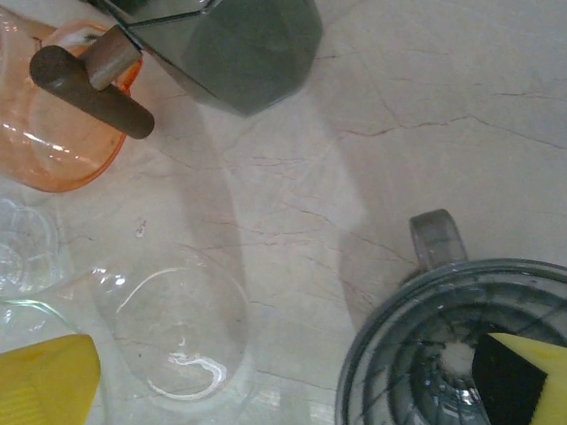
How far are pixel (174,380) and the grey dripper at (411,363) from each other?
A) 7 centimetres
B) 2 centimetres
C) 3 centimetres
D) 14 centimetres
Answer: D
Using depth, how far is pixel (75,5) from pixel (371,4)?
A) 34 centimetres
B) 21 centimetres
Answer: B
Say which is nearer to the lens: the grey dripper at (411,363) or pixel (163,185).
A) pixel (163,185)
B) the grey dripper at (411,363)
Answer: B
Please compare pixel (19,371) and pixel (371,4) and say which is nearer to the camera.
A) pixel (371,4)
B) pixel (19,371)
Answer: B
